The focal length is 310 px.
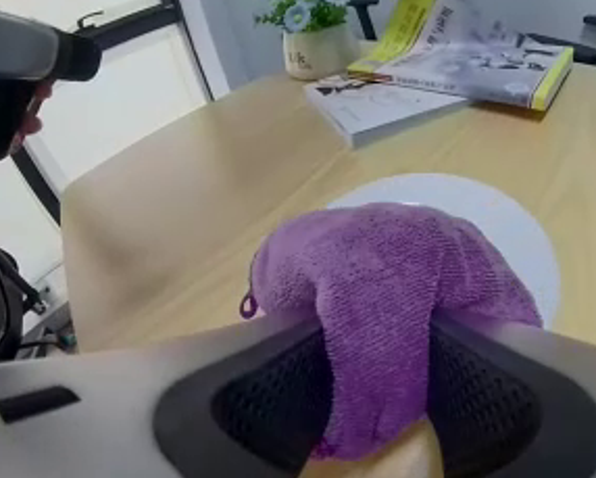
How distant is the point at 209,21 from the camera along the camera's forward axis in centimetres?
115.7

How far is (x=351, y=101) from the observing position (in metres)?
0.339

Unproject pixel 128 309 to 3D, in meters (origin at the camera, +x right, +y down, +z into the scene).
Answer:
(-0.126, 0.055, 0.239)

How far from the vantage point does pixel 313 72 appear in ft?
1.431

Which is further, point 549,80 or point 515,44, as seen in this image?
point 515,44

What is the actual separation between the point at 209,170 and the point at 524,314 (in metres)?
0.320

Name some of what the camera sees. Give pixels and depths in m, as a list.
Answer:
- plate (528, 241): 0.153 m
- cloth (376, 280): 0.101 m

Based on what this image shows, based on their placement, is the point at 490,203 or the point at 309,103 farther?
the point at 309,103

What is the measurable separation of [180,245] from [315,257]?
192 millimetres

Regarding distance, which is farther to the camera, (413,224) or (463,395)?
(413,224)

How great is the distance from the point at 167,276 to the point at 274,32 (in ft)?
4.875

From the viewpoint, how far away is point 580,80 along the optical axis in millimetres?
249

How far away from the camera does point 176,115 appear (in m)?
1.582

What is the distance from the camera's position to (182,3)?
122.6 cm

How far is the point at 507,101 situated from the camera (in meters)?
0.239

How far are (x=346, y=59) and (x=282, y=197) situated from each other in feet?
0.943

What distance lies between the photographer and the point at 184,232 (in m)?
0.281

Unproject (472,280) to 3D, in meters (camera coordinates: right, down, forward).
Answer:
(0.061, 0.017, 0.103)
